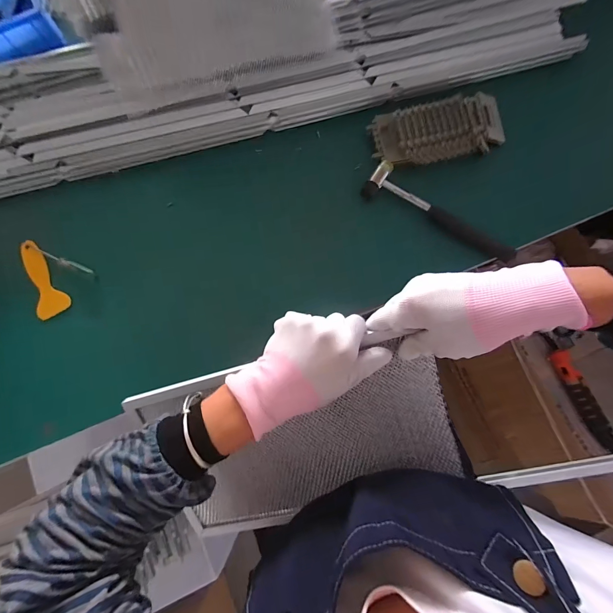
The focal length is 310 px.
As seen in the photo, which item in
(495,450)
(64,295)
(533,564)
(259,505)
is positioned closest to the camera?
(533,564)

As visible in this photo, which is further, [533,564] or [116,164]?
[116,164]

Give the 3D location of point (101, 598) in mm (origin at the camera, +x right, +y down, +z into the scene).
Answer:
(-136, 193, 202)

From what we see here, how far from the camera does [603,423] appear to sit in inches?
24.84

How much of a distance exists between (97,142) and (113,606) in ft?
1.843

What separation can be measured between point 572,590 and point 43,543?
343 mm

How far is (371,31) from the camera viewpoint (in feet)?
1.698

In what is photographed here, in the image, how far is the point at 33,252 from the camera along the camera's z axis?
46.9 centimetres

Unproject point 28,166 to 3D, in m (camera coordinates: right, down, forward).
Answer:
(-0.430, -0.217, 0.473)

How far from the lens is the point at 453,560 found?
19.0cm

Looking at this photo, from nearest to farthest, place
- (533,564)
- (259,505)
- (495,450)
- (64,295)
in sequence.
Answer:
(533,564) → (259,505) → (64,295) → (495,450)

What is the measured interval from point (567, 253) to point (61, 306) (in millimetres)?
1000

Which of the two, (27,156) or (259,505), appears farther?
(27,156)

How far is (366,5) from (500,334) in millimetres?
599

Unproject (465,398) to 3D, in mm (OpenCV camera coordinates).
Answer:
(494, 285, 948)

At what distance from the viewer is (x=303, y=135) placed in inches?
19.76

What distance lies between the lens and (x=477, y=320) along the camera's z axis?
0.219m

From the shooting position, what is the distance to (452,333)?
23.4 centimetres

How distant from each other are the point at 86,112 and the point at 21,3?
308mm

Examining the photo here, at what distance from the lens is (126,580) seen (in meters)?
0.223

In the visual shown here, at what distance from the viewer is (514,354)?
0.626 m

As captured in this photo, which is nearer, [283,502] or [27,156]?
[283,502]

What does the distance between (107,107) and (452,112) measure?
0.522m
